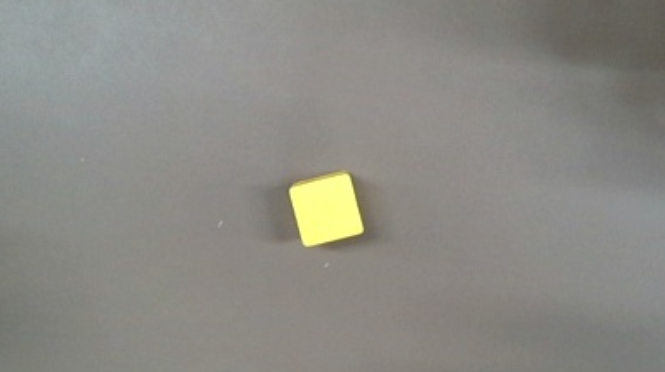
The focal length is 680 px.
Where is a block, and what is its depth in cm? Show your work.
Position in the image: (324, 207)
Edges: (318, 178), (334, 242)
Apparent size = √((334 − 318)² + (242 − 178)²) = 66 px
Real size ≈ 5.3 cm
Distance = focal length × real size ÷ apparent size = 680 × 5.3 ÷ 66 = 54.6 cm
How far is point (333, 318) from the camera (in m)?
0.594
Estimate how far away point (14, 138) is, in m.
0.579
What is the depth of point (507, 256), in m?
0.588
